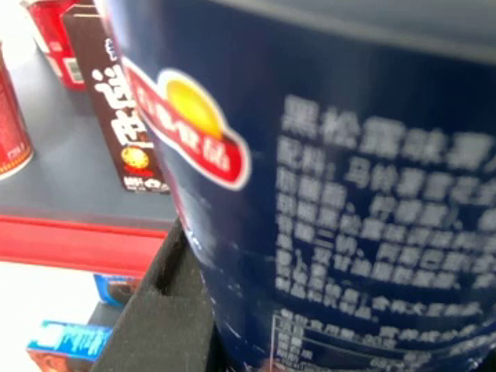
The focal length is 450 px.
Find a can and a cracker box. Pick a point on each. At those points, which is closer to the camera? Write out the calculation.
Can: pixel (397, 218), depth ~ 4.3 cm
Cracker box: pixel (131, 149), depth ~ 33.5 cm
Comparison: 4.3 < 33.5
Closer: can
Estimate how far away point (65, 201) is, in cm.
36.2
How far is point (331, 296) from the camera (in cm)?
5.6
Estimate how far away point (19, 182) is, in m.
0.38
